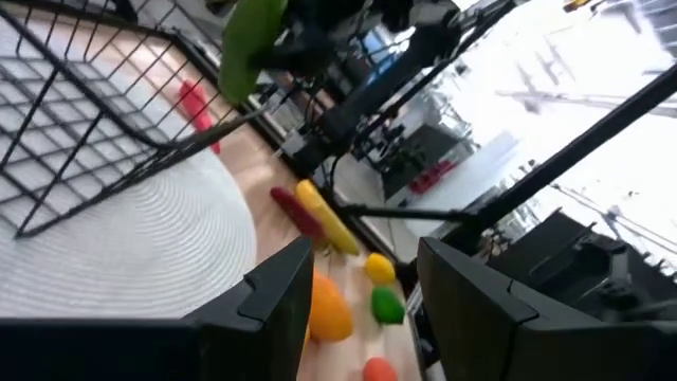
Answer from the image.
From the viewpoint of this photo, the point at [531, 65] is 4398 millimeters away.
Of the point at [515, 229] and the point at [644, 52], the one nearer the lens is the point at [644, 52].
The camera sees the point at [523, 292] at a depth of 69 millimeters.
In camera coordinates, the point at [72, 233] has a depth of 250 millimeters.
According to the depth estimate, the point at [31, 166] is 259 millimeters from the camera.
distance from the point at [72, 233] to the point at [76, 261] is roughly 26 millimeters
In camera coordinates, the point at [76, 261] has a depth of 238 millimeters.
